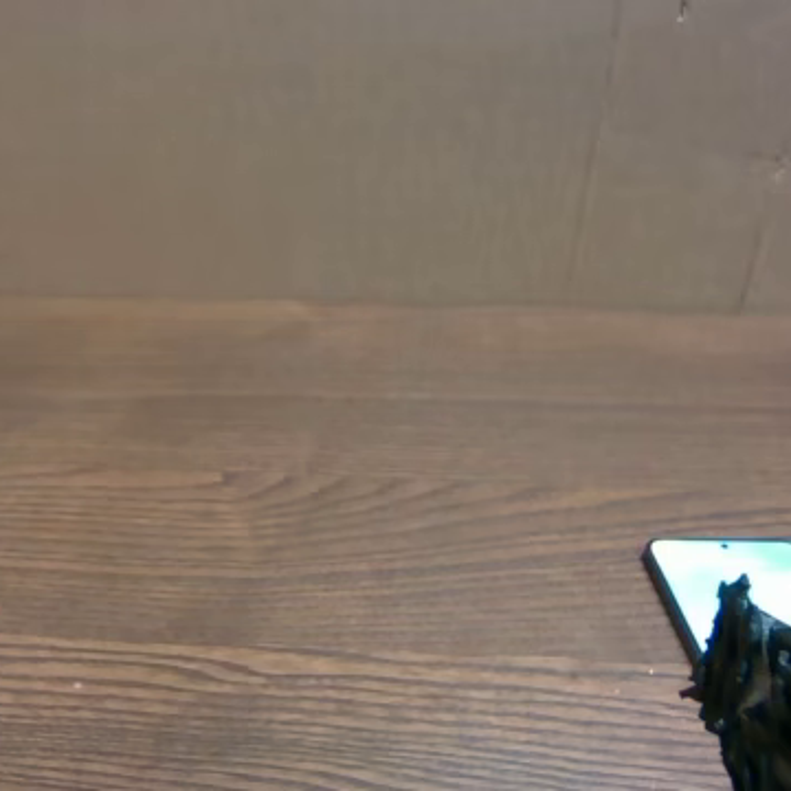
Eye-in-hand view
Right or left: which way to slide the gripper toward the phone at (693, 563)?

right

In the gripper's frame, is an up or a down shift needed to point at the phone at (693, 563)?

down

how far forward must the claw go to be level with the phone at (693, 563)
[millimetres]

195

